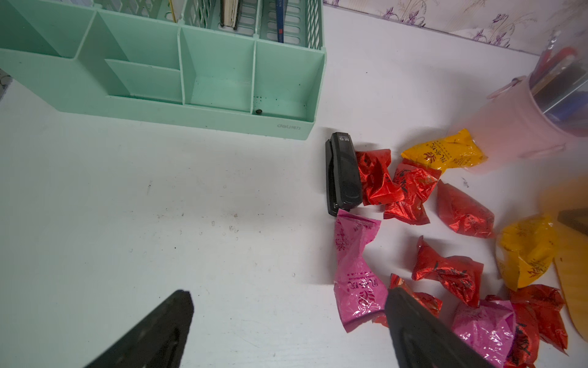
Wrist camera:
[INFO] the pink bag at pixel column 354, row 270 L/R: Right.
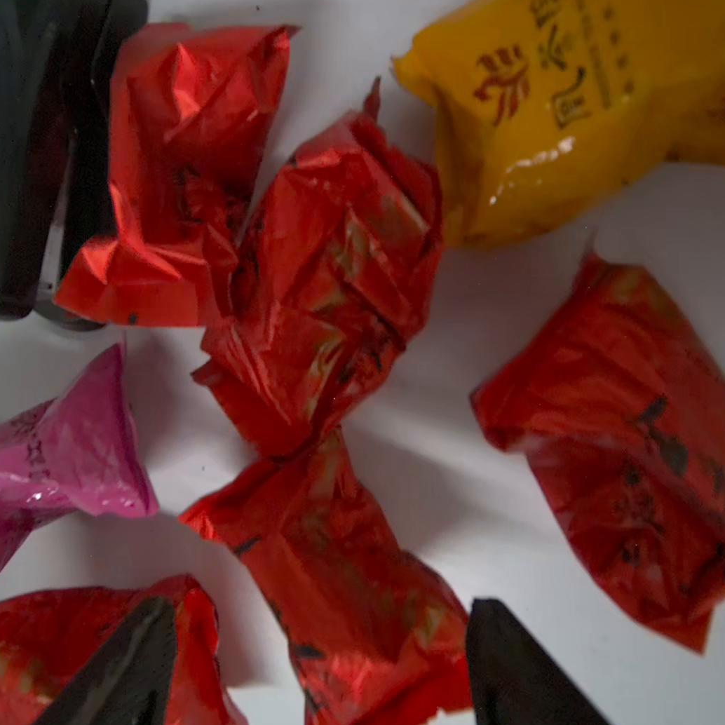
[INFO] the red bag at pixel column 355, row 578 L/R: Right.
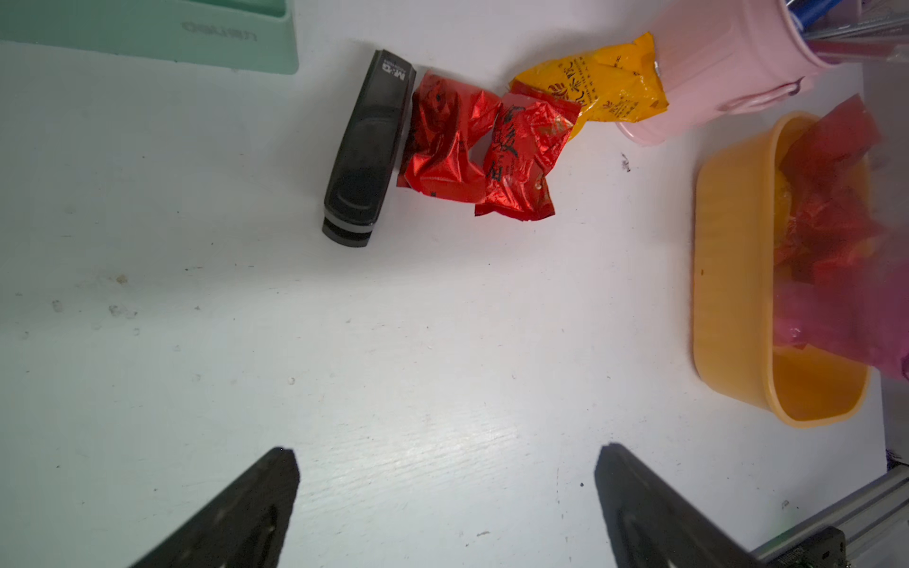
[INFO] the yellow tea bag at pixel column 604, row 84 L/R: Right.
